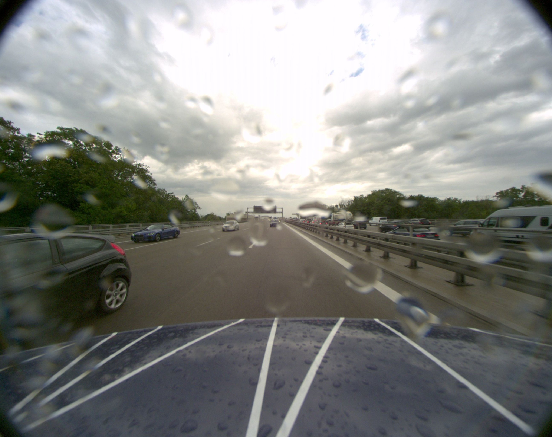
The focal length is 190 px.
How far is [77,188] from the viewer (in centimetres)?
2587

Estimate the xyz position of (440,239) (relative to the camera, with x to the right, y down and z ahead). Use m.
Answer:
(10.65, 1.23, 12.62)

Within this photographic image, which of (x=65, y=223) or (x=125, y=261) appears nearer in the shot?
(x=125, y=261)

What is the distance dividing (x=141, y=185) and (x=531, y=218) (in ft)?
162

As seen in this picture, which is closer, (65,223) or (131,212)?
(65,223)

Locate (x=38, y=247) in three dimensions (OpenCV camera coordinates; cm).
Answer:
(-313, 35, 254)

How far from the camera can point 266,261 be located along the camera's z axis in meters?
7.55

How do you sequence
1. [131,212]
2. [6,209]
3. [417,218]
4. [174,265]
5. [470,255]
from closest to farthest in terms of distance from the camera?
[174,265] < [470,255] < [6,209] < [131,212] < [417,218]

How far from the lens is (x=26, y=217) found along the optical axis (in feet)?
79.8

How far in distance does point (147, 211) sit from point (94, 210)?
7.12 metres

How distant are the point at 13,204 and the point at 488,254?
150 ft

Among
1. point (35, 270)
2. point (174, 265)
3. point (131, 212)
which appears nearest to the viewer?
point (35, 270)

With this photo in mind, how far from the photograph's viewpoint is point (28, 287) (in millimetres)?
2447

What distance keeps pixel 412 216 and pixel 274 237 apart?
68970mm

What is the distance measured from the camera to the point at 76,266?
2867mm

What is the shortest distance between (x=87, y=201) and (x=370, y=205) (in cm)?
8307

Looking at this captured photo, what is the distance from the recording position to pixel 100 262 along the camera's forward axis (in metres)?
3.23

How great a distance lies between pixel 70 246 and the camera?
2.88m

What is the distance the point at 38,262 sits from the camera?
2.60 meters

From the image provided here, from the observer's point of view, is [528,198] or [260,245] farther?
[528,198]

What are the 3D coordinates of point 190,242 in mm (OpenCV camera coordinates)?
(-6738, 1675, 15165)

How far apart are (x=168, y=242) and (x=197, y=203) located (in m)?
36.7

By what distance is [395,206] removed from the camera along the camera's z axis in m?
69.4
